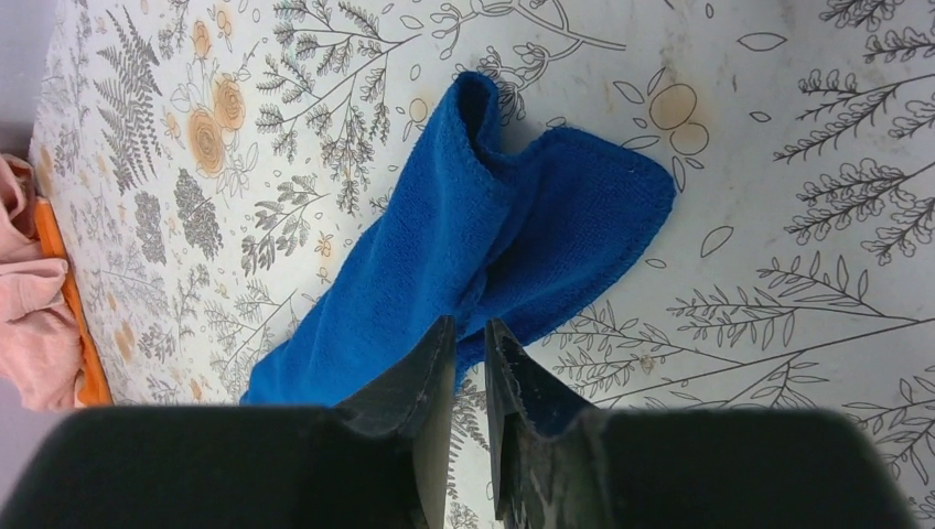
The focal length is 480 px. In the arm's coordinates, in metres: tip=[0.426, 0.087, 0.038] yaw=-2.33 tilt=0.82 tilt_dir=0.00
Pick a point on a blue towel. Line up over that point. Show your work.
Blue towel: at (507, 236)
Going straight down, the gripper lands at: (507, 304)
Gap right in the image ≈ 0.001 m
Gap up in the image ≈ 0.024 m
Image right, in the arm's axes = (cos(yaw), sin(yaw)) = (cos(-2.33), sin(-2.33)) = (-0.688, -0.725)
Image up, in the arm's axes = (-sin(yaw), cos(yaw)) = (0.725, -0.688)
Move = gap right · image right + gap up · image up = 0.001 · (-0.688, -0.725) + 0.024 · (0.725, -0.688) = (0.017, -0.017) m
New position = tip + move = (0.426, 0.087) + (0.017, -0.017) = (0.443, 0.070) m
Length of the move = √(0.017² + (-0.017)²) = 0.024 m
Already lined up (within 0.02 m)? 0.024 ≥ 0.02, so no
